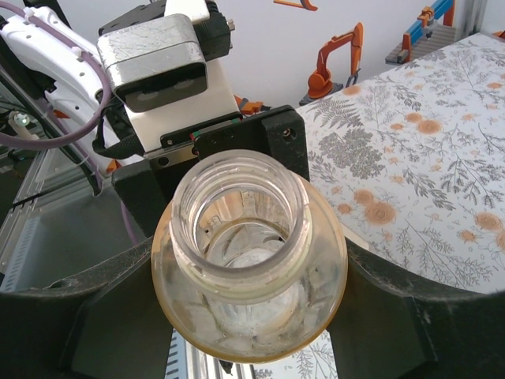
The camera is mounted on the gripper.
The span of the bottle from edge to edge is 64mm.
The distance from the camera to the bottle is 111mm.
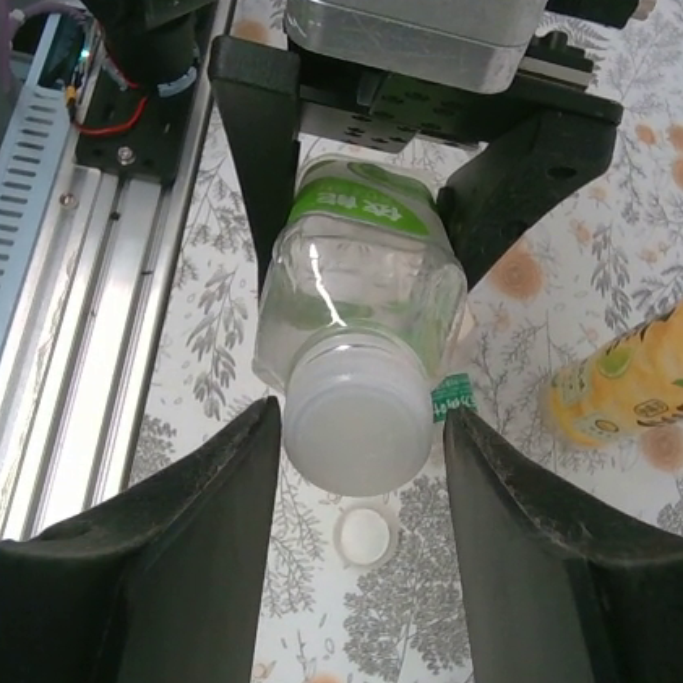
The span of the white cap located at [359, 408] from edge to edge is 33mm.
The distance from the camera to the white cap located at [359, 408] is 139mm.
